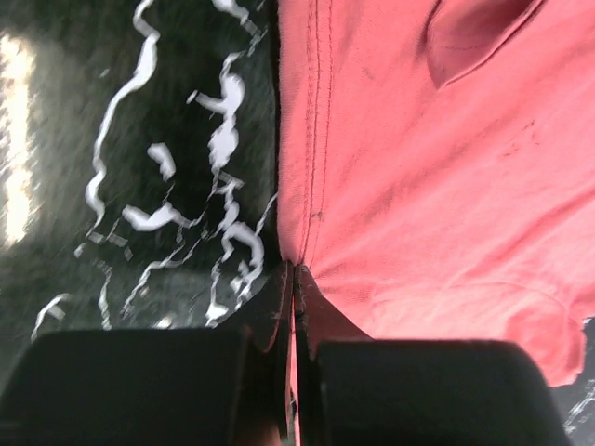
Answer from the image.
What depth would a depth sensor at the camera report for the spot at column 457, row 191 in cm? Digits only.
Answer: 16.6
From the camera, how far is the spot at column 305, row 33 in cm? Digits only.
Answer: 11.0
What's the 3D distance the spot at column 193, row 65 to the spot at column 305, row 33 in cm? Digits only.
Answer: 3.5
From the camera, how far is the spot at column 193, row 65 in cm? Digits only.
Answer: 10.4
Taking depth into account, what's the distance between the spot at column 457, row 191 and the spot at column 39, row 213 in cm? Digits only.
Answer: 16.3
Please tell me the depth of the spot at column 39, row 213 as seen from the camera. I need it in cm. Digits only.
Answer: 10.8
For the log: distance between the spot at column 90, row 51 and the spot at column 120, row 320 in cm? Digits only.
Answer: 9.2
